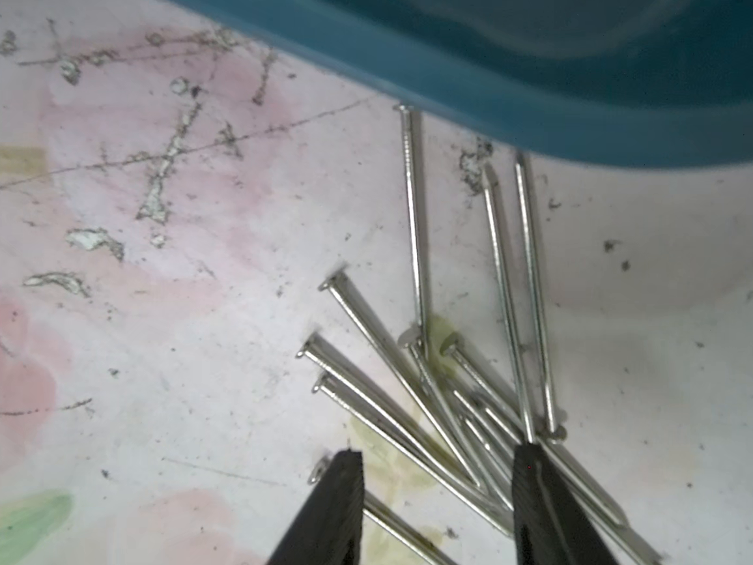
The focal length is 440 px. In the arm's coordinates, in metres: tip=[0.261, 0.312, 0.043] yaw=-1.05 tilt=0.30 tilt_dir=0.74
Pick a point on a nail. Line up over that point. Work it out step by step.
Nail: at (489, 174)
Going straight down, the gripper lands at: (443, 395)
Error right in the image ≈ 0.011 m
Error up in the image ≈ 0.058 m
Image right, in the arm's axes = (cos(yaw), sin(yaw)) = (cos(-1.05), sin(-1.05)) = (0.498, -0.867)
Image up, in the arm's axes = (-sin(yaw), cos(yaw)) = (0.867, 0.498)
Move = error right × image right + error up × image up = 0.011 × (0.498, -0.867) + 0.058 × (0.867, 0.498) = (0.056, 0.019) m
New position = tip + move = (0.261, 0.312) + (0.056, 0.019) = (0.317, 0.331) m
Distance to move = √(0.056² + 0.019²) = 0.059 m
Lined up to begin with (within 0.02 m)? 0.059 ≥ 0.02, so no
